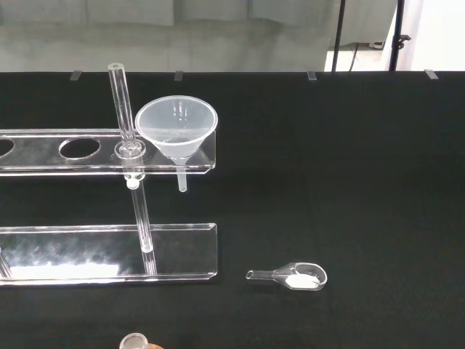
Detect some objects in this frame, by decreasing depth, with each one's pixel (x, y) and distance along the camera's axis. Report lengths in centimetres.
- clear acrylic rack: [143, 251], 62.3 cm
- clear glass tube: [5, 270], 60.3 cm
- clear glass tube: [138, 195], 55.7 cm
- clear plastic funnel: [177, 126], 51.8 cm
- clear glass tube: [116, 71], 45.5 cm

